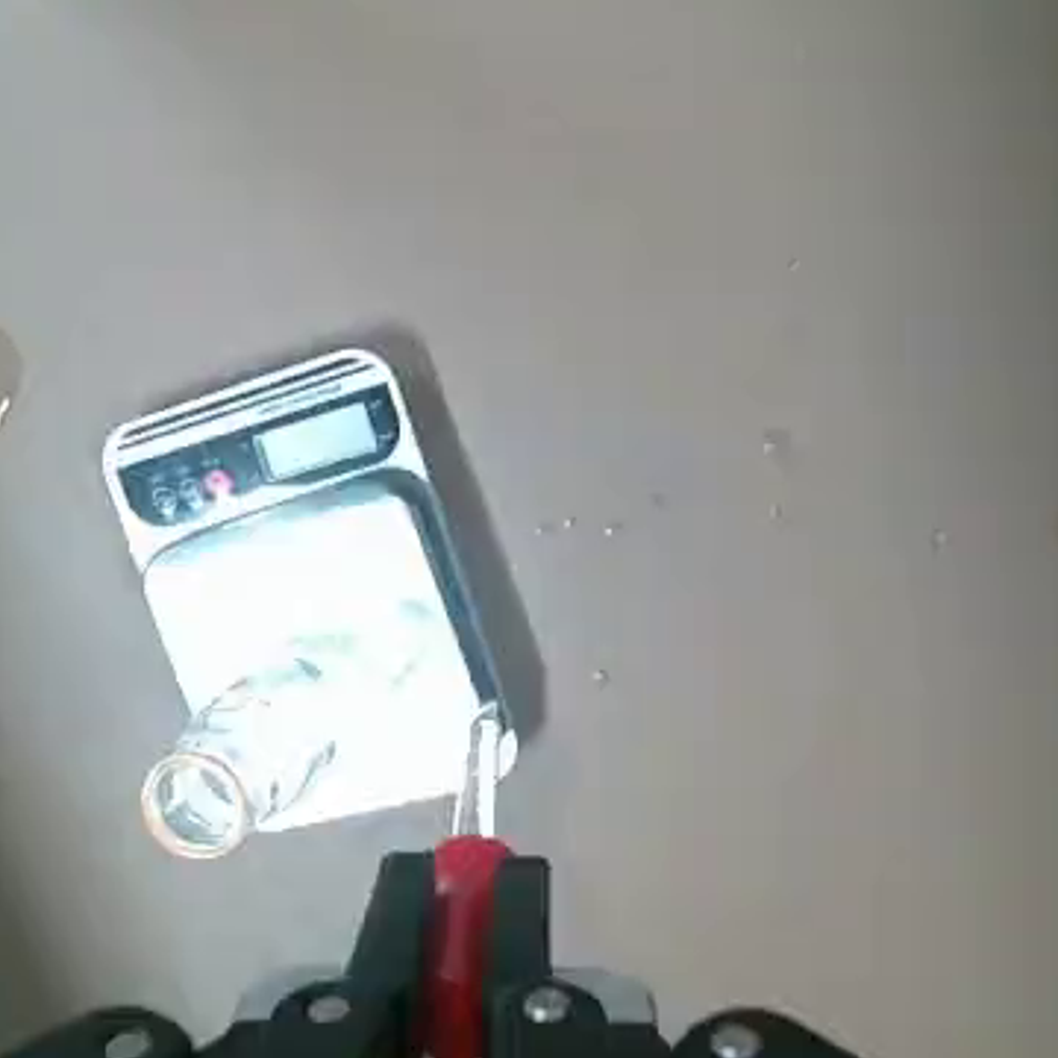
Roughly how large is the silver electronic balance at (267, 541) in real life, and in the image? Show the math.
Physical size ≈ 19.9 cm
Opposite edges: (228, 389), (339, 816)
Apparent size = √((339 - 228)² + (816 - 389)²) = 441 px
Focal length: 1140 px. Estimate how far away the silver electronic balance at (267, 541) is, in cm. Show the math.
Depth = focal length · physical size / apparent size = 1140 · 19.9 / 441 = 51.4 cm
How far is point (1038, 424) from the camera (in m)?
0.460
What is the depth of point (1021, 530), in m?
0.470
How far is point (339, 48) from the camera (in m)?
0.480
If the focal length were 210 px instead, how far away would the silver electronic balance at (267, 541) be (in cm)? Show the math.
Depth = focal length · physical size / apparent size = 210 · 19.9 / 441 = 9.5 cm
